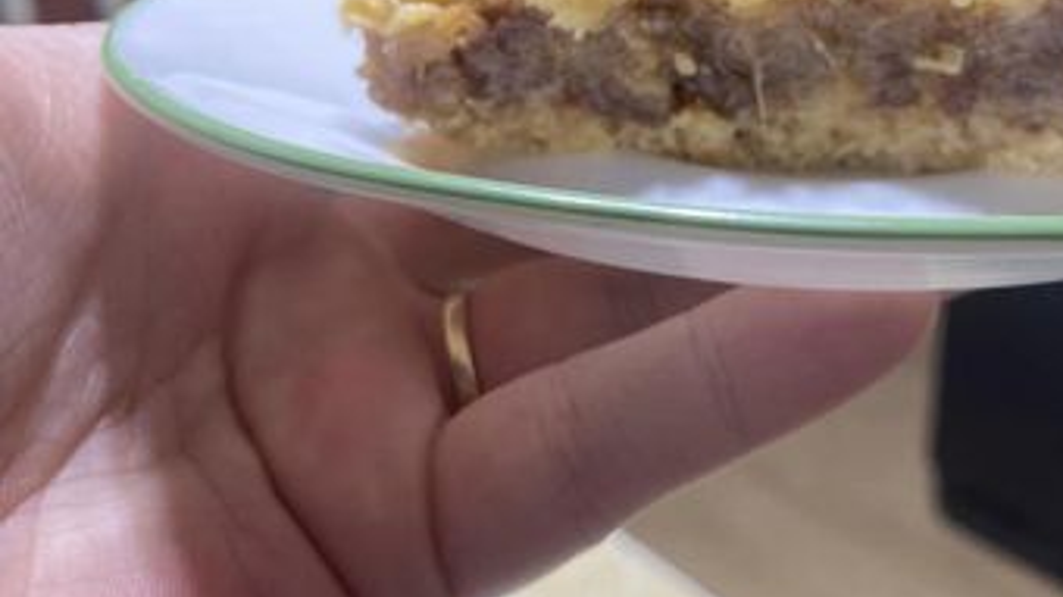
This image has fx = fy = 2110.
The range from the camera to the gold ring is 0.268 meters.
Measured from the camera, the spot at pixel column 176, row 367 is 0.262 meters away.
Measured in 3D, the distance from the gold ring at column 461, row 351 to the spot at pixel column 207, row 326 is 0.032 meters.
